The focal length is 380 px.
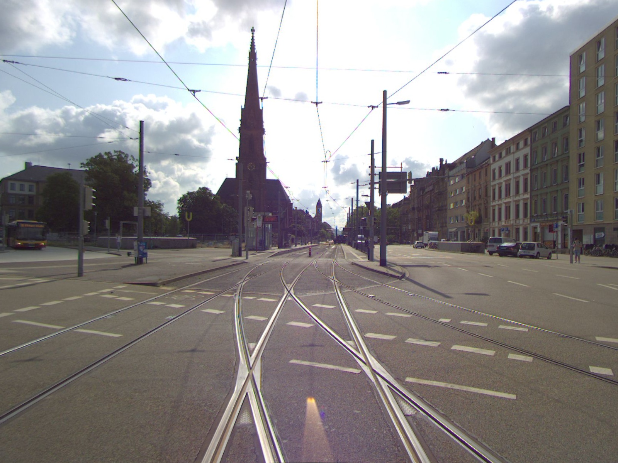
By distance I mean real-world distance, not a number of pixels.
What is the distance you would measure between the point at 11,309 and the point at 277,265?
1401 centimetres

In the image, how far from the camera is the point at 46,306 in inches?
317

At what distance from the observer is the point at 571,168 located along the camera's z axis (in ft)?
146

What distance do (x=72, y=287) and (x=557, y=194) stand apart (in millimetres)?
53007

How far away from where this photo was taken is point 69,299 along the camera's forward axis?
9048 mm

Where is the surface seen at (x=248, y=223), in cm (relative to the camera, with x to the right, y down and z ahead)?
(-502, -59, 3154)

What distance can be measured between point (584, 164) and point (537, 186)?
1021 cm

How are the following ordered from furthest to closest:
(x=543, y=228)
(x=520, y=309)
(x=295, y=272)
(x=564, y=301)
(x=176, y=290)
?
(x=543, y=228)
(x=295, y=272)
(x=176, y=290)
(x=564, y=301)
(x=520, y=309)

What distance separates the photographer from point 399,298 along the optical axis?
9.33 meters

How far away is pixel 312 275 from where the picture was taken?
1538 cm

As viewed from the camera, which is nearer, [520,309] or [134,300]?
[520,309]

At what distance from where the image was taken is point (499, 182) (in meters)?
64.3

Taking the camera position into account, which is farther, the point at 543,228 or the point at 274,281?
the point at 543,228

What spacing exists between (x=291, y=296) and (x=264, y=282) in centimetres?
296

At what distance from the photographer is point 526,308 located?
8150 mm

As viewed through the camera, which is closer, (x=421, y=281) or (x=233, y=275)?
(x=421, y=281)

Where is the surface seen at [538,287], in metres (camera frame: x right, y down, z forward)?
(7.05, 1.67, 11.54)

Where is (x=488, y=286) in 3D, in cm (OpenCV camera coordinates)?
(570, 168, 1197)

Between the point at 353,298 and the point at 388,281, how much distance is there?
4217 mm

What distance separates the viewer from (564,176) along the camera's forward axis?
46.4m

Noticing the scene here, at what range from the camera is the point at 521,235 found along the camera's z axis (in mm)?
56636

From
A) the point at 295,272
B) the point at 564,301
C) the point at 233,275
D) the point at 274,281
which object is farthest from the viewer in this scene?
the point at 295,272

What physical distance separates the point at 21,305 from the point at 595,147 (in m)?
50.2
